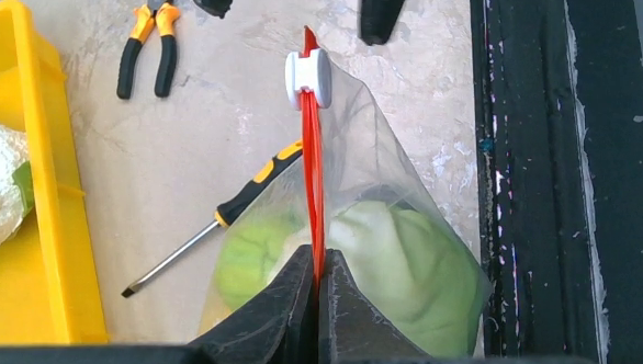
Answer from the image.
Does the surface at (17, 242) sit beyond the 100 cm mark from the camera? No.
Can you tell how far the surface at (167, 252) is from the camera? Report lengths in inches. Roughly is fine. It's 15 in away.
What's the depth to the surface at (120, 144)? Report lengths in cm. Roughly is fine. 43 cm, roughly.
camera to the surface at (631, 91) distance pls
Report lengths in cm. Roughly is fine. Somewhere near 34 cm.
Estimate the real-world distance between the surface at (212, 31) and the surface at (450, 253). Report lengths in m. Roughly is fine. That's roughly 0.35 m.
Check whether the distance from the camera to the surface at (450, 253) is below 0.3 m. Yes.
